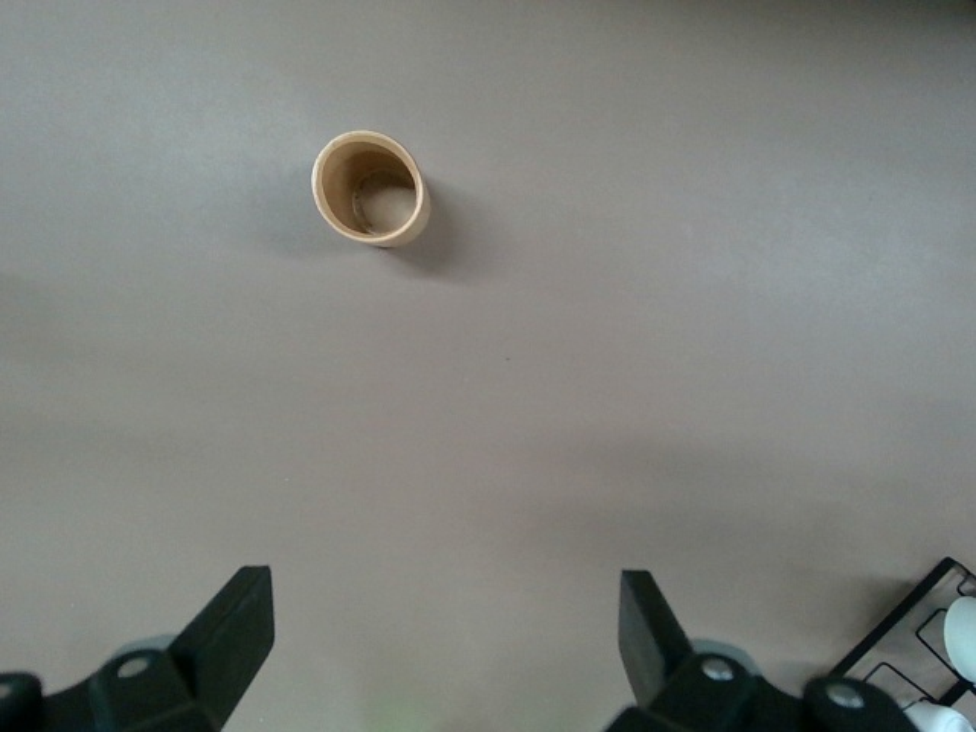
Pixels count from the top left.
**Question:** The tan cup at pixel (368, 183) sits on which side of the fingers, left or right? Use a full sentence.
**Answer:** With respect to the fingers, the tan cup at pixel (368, 183) is located on the left.

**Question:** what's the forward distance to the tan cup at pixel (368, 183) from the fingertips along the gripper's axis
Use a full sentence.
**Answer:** The along-axis distance from the fingertips to the tan cup at pixel (368, 183) works out to 15.5 inches.

